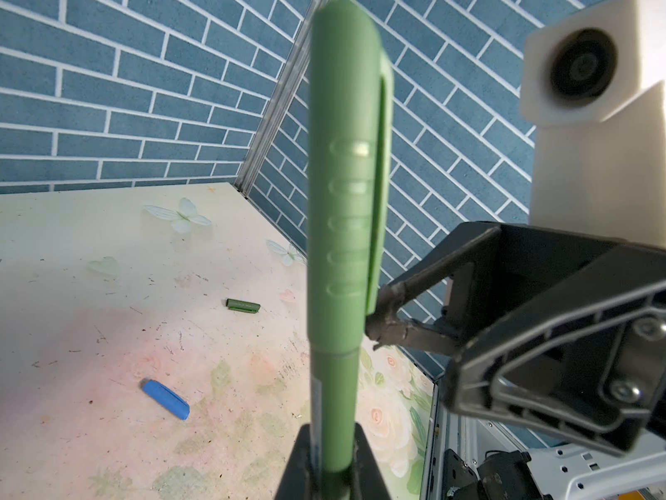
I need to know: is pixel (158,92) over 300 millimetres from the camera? Yes.
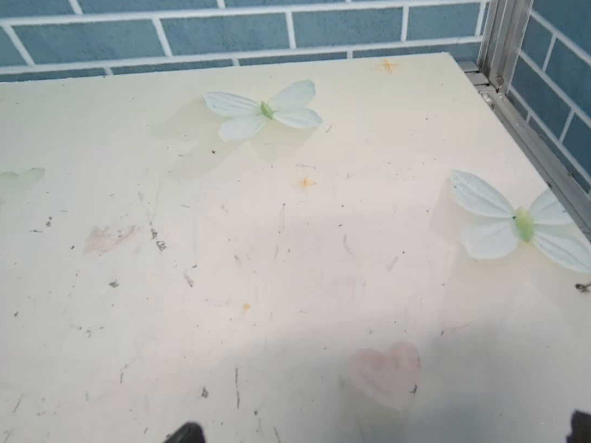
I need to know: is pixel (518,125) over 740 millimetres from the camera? No.
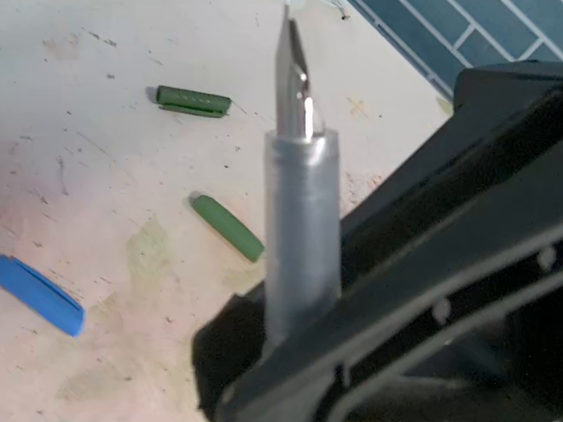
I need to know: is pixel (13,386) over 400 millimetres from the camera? No.
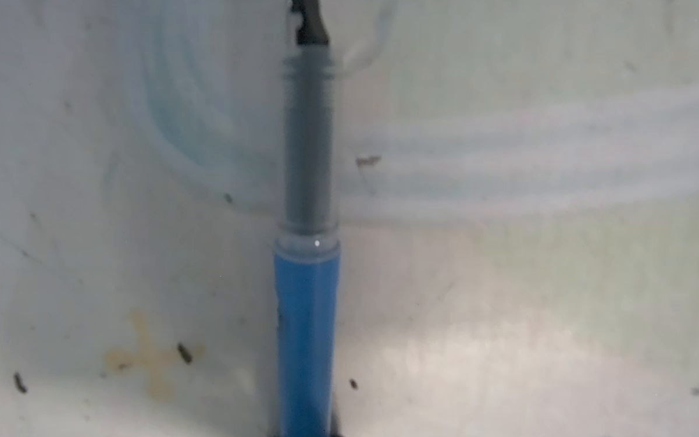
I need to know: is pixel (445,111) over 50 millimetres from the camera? Yes.
